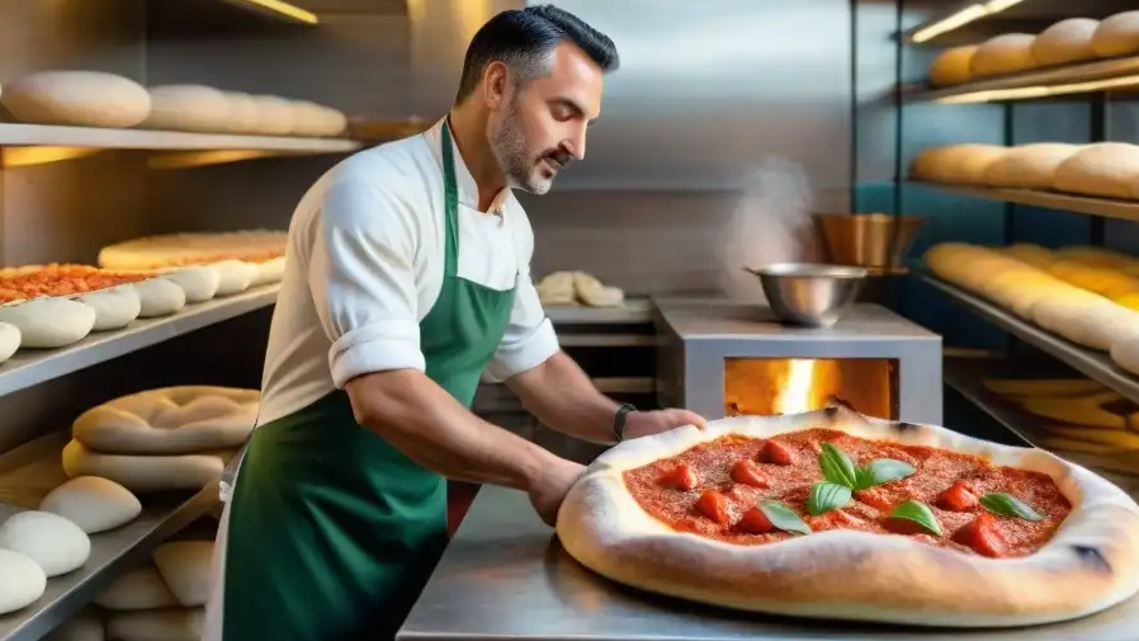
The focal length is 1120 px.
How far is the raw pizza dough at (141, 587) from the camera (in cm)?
275.2
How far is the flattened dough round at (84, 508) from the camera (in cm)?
253.7
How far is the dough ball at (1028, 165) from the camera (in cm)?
330.1
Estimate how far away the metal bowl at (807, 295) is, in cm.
339.6
